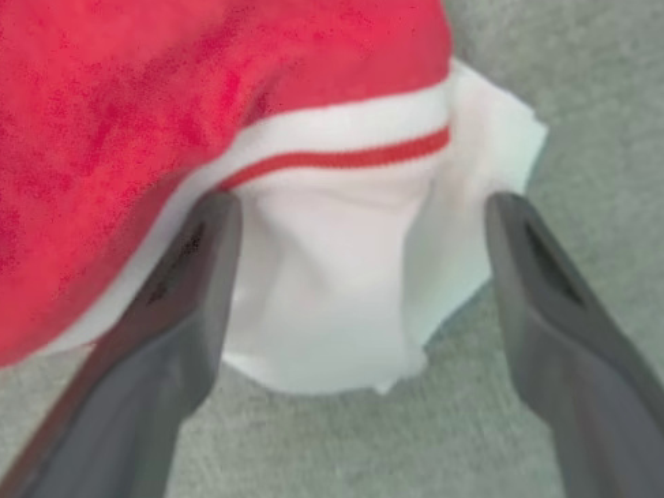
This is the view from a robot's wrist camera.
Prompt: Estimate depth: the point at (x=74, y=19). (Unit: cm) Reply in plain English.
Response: From where the picture was taken, the point at (x=74, y=19) is about 8.9 centimeters away.

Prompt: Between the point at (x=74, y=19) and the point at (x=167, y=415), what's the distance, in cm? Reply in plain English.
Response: The real-world distance between the point at (x=74, y=19) and the point at (x=167, y=415) is approximately 5.4 centimeters.

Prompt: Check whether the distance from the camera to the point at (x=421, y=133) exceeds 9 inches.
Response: no

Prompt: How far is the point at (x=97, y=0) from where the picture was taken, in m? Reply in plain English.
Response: The distance from the camera to the point at (x=97, y=0) is 0.089 meters.

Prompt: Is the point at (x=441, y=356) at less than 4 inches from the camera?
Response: no

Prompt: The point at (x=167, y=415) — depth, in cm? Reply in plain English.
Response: The point at (x=167, y=415) appears at a camera distance of 8.1 centimeters.

